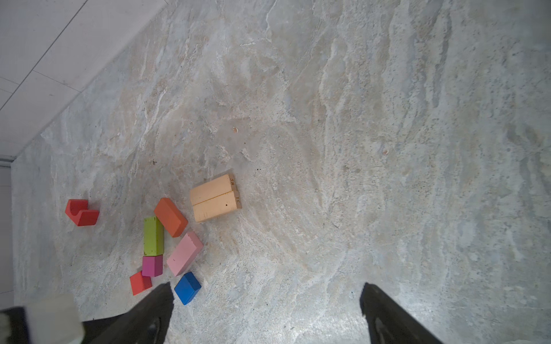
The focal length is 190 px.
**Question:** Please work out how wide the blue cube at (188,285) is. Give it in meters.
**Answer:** That'd be about 0.033 m.

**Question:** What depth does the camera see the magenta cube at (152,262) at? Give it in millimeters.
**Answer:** The magenta cube at (152,262) sits about 316 mm away.

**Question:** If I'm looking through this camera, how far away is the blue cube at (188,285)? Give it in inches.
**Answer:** 11.2 in, roughly.

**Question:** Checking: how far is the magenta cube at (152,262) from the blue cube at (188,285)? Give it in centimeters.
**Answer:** It's about 8.1 cm.

